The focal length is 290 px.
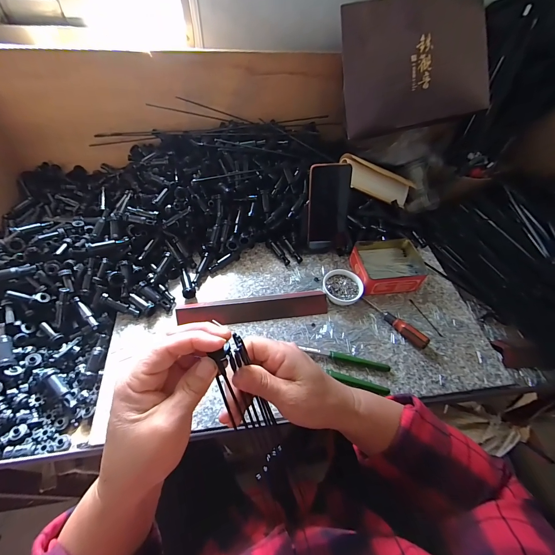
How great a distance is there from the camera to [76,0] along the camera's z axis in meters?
0.589

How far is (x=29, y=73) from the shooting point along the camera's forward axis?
0.566 m

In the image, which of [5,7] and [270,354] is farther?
[5,7]

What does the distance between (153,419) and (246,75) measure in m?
0.651

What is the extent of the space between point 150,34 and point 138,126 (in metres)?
0.269

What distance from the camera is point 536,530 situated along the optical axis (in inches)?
10.06

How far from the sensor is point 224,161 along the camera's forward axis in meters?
0.628

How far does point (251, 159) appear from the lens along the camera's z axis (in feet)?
2.019

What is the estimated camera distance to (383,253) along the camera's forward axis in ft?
1.997

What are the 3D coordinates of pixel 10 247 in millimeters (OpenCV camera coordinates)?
(-452, -50, 487)

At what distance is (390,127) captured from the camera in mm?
596

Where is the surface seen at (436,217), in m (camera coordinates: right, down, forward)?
(0.375, -0.142, 0.679)

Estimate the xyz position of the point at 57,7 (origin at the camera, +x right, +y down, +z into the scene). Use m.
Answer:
(-0.453, -0.555, 0.593)

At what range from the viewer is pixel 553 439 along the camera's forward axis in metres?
1.108

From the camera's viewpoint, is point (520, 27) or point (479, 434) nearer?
point (520, 27)

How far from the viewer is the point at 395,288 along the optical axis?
0.546 meters

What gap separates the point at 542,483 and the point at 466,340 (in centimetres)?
89.5

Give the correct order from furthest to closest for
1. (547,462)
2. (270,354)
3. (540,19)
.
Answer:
(547,462) > (540,19) > (270,354)

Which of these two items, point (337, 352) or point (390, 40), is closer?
point (337, 352)

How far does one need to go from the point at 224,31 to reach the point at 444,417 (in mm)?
1093

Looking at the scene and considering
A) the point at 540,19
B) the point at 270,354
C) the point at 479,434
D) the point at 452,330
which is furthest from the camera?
the point at 479,434

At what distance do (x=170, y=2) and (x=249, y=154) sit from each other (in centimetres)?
46.3

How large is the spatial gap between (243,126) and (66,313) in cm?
50.7
